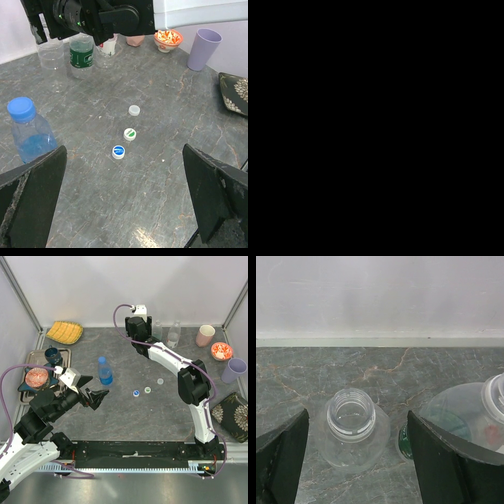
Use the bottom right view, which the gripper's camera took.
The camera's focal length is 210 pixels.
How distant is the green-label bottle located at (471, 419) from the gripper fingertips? 0.078 m
